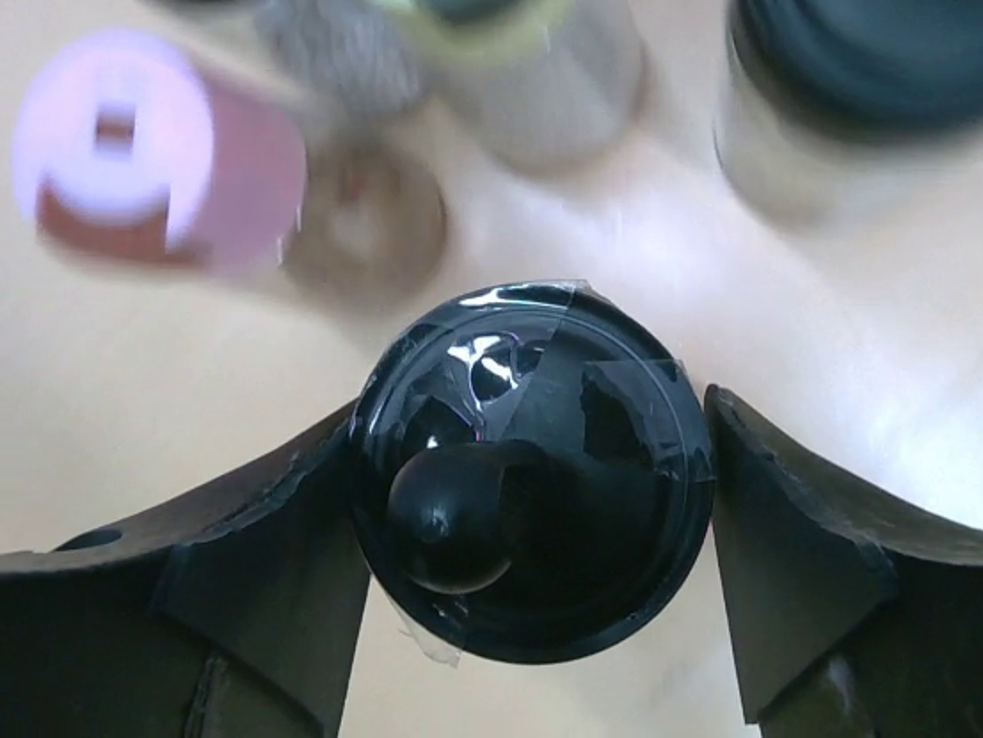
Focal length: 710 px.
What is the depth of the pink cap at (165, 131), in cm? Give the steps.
Actual size ≈ 4.2 cm
Edge pixels: (137, 262), (183, 54)
Apparent size = √((183 − 137)² + (262 − 54)²) = 213 px
Distance = focal length × actual size ÷ apparent size = 710 × 4.2 ÷ 213 = 14.0 cm
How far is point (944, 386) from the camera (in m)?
0.205
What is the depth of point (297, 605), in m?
0.095
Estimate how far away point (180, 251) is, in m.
0.138
